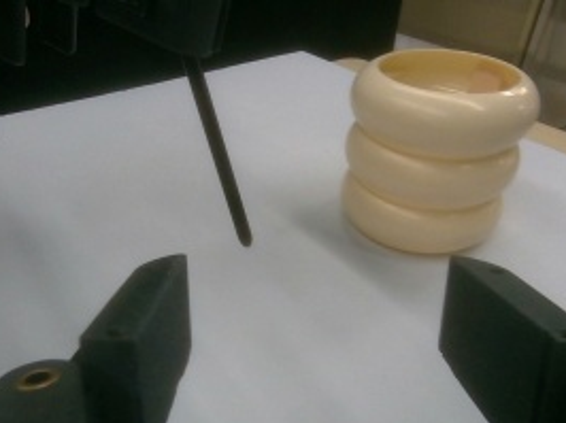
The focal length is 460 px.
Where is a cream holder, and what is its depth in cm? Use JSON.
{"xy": [445, 100], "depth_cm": 22.9}
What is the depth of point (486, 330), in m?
0.090
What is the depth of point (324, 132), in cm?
41.9
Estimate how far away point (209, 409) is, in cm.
20.6
